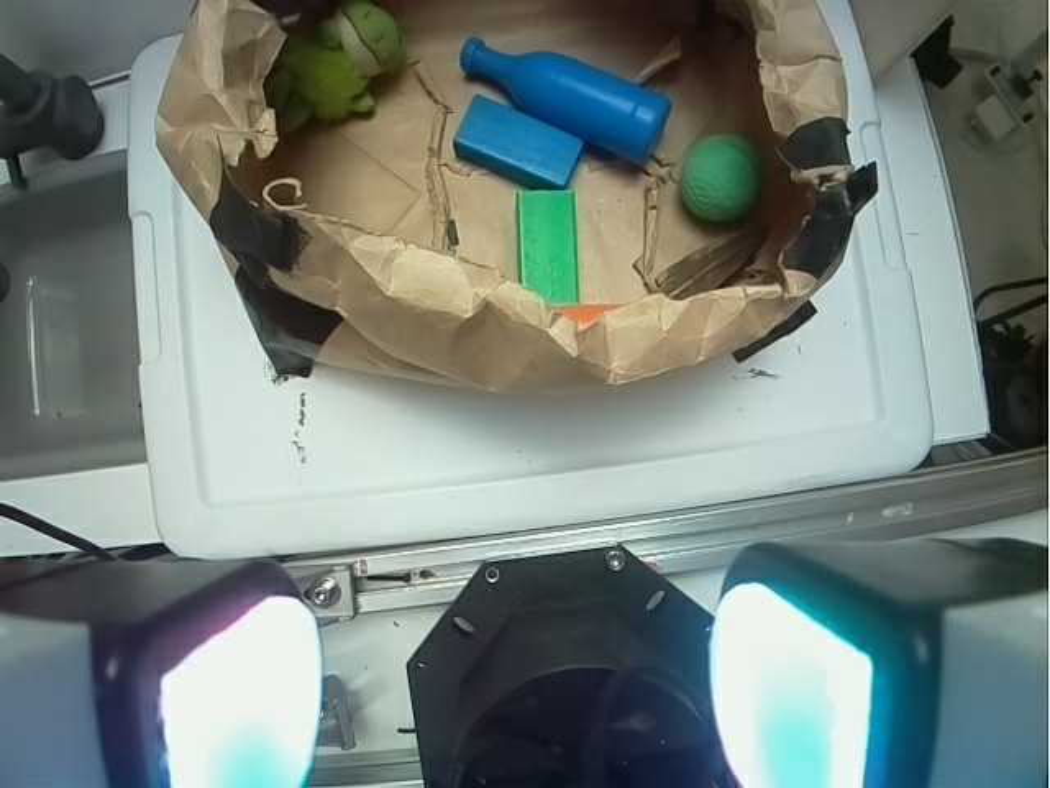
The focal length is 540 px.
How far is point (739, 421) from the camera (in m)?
0.28
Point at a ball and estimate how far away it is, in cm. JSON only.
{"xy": [721, 176], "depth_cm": 24.8}
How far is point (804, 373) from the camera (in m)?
0.28
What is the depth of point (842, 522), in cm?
27.1
